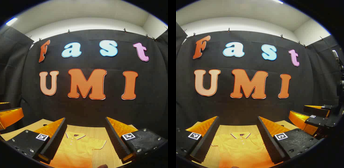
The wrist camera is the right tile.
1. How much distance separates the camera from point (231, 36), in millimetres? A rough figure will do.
774 mm, roughly.
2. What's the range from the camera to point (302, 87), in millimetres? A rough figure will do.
About 947 mm.
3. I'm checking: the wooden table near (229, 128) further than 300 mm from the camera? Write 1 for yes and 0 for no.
1
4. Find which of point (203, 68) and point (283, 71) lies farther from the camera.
Point (283, 71), it's more distant.
